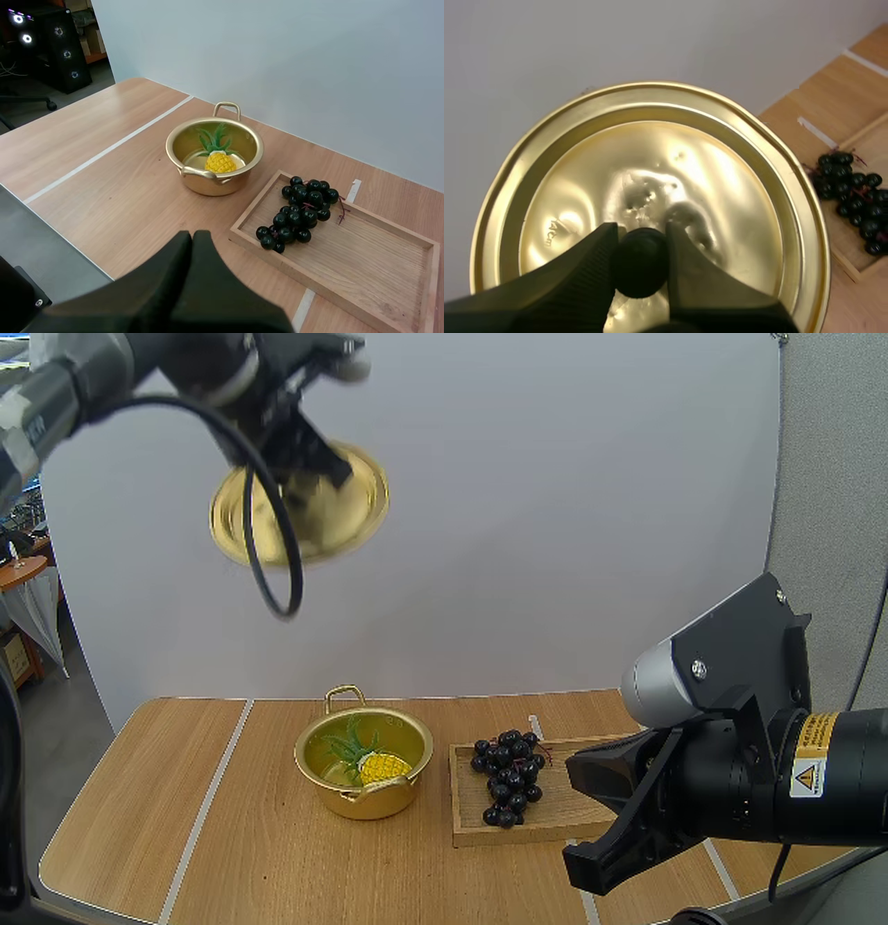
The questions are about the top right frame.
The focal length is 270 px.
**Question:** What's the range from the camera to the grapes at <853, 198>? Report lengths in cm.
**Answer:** 37.3

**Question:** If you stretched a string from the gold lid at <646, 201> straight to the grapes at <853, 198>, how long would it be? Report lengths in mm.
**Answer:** 353

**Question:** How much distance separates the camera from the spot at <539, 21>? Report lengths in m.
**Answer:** 0.232

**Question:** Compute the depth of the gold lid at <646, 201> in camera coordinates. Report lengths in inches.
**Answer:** 5.7

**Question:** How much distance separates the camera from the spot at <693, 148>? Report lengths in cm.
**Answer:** 14.4

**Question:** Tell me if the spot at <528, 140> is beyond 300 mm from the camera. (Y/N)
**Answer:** N.

